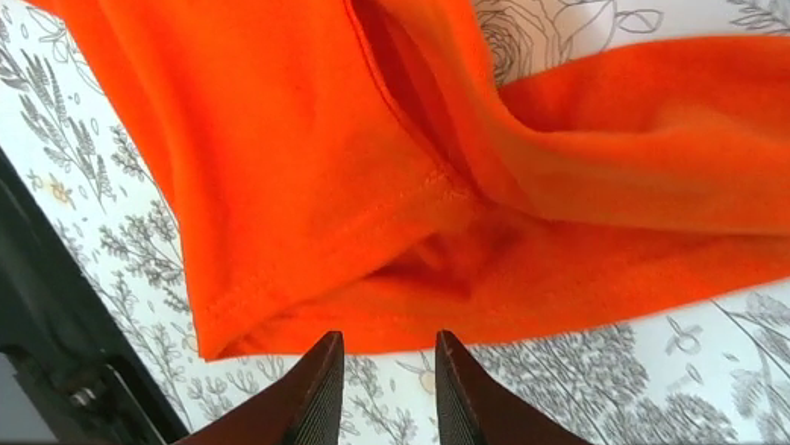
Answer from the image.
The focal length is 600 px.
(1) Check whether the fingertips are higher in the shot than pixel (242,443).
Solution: yes
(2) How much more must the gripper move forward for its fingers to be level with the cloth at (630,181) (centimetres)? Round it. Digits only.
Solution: 2
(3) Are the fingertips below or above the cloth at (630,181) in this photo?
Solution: below
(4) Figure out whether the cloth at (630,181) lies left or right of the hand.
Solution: right
